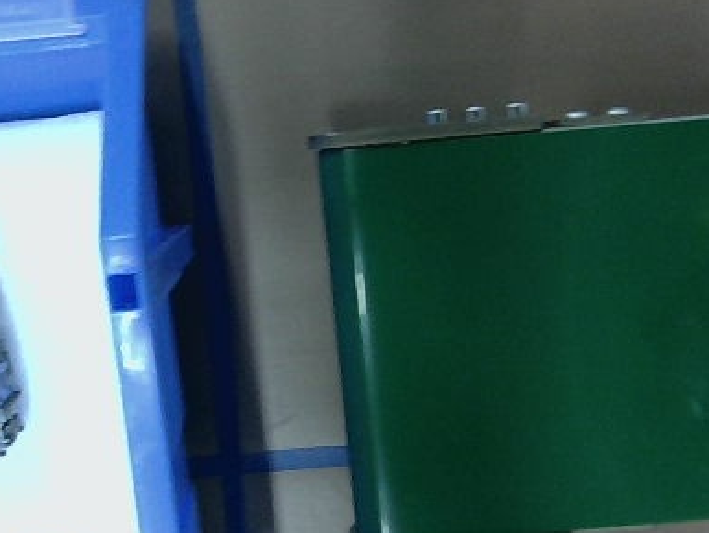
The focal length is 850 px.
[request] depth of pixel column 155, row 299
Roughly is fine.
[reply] 25 centimeters
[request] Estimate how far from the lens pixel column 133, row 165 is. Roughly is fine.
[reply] 25 centimeters
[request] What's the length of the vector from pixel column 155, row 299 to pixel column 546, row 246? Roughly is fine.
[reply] 14 centimeters
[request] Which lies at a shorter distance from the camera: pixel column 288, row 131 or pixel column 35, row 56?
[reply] pixel column 35, row 56
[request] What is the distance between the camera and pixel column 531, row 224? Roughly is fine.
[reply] 31 centimeters
